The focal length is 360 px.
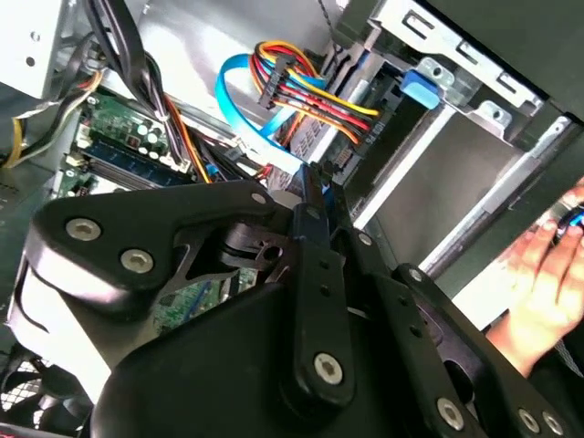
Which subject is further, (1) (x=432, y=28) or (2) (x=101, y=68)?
(2) (x=101, y=68)

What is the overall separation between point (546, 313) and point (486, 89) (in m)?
0.34

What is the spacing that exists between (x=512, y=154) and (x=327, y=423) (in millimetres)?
172

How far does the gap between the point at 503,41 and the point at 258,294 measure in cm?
12.7

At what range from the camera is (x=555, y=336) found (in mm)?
408

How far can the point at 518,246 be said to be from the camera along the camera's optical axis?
1.302 feet

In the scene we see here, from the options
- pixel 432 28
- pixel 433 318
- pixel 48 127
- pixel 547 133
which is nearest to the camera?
pixel 433 318

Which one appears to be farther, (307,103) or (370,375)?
(307,103)

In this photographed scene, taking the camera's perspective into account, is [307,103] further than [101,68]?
No

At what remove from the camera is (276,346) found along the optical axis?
0.237 feet

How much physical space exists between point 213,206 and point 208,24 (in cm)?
23.4

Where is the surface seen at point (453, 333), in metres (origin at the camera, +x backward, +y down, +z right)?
(-0.101, 0.033, 0.046)

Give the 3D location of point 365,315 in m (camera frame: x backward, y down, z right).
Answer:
(-0.095, 0.026, 0.020)

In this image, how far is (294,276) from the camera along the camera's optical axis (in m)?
0.09

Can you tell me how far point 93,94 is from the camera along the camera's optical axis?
0.28 m

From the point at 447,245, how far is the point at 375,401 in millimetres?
132

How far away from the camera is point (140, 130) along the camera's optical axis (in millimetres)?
292

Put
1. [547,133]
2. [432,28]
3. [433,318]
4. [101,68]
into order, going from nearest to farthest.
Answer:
[433,318] → [432,28] → [547,133] → [101,68]

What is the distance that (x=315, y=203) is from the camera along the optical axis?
0.13 metres

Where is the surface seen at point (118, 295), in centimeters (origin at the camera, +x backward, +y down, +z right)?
(-6.4, 1.4, -3.1)

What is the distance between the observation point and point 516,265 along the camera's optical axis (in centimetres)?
39.4

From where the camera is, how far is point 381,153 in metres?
0.17

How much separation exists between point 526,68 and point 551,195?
0.06 meters
